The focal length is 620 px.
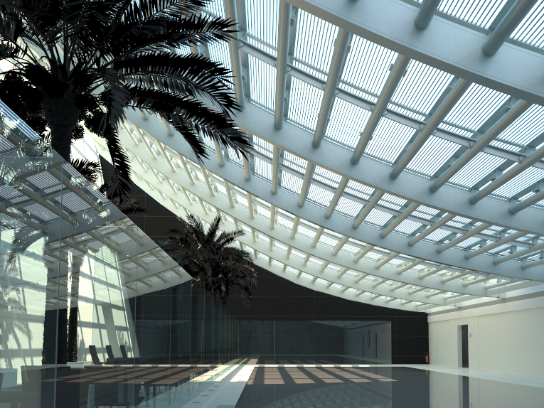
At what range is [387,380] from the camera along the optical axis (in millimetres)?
20772

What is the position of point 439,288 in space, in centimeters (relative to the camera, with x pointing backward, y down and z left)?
(-2586, 359, -711)

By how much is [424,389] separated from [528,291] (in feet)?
30.4

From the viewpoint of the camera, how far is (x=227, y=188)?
76.6ft

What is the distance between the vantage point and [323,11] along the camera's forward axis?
850 cm

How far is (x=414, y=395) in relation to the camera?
14.6 meters

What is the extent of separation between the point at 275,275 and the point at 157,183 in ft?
32.6

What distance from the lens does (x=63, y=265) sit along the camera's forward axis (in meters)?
4.95

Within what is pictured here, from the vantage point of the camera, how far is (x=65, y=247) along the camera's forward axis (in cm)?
501

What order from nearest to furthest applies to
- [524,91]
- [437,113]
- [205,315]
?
1. [524,91]
2. [437,113]
3. [205,315]

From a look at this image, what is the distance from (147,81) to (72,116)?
172 centimetres

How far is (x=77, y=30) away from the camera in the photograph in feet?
28.7

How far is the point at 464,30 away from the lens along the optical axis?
27.7 ft

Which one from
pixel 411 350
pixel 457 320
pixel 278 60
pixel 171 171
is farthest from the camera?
pixel 411 350

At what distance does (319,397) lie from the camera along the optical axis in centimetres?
1401

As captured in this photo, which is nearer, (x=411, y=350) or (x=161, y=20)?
(x=161, y=20)

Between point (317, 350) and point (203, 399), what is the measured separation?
941 inches

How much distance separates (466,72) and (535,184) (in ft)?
18.9

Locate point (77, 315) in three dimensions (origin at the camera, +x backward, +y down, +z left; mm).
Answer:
(-5270, 947, 1648)

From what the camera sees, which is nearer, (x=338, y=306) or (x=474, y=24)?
(x=474, y=24)

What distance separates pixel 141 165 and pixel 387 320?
57.5 feet

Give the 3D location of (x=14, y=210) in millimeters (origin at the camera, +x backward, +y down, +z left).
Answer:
(-4048, 53, 1627)
